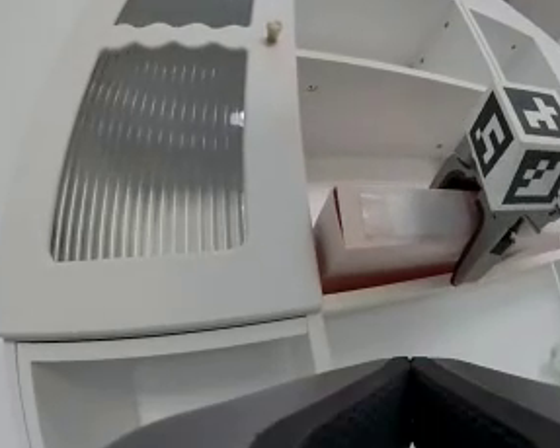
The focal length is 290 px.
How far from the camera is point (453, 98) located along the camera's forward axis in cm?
41.1

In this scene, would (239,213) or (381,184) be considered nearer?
(239,213)

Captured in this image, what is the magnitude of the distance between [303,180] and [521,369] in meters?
0.621

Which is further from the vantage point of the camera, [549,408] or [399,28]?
[399,28]

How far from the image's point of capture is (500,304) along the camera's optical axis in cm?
50.1

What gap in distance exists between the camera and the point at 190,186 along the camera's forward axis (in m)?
0.283

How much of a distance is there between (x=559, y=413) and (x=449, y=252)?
22.5 centimetres

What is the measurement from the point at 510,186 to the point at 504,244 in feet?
0.263

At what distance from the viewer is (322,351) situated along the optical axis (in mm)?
247

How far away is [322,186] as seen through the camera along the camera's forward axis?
1.821ft

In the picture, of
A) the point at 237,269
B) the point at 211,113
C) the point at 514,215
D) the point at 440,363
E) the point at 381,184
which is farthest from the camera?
the point at 381,184

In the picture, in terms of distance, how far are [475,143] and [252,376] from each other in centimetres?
44.3

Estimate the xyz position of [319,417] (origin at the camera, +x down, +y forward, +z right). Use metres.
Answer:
(0.051, 0.072, 0.006)

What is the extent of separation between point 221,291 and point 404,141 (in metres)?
0.461

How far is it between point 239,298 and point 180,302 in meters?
0.046

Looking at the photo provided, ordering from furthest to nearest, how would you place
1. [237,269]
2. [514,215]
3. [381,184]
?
[381,184], [237,269], [514,215]

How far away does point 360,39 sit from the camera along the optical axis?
0.623 metres

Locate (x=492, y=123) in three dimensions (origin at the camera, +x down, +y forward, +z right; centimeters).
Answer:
(-7.6, 16.7, 14.7)

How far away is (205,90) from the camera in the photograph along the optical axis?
0.319 metres

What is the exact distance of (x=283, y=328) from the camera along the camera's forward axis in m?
0.253

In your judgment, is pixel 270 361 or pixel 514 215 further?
pixel 270 361

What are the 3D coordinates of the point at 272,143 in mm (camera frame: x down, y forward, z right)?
(-79, 297, -10)

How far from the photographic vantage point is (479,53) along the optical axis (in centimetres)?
44.1
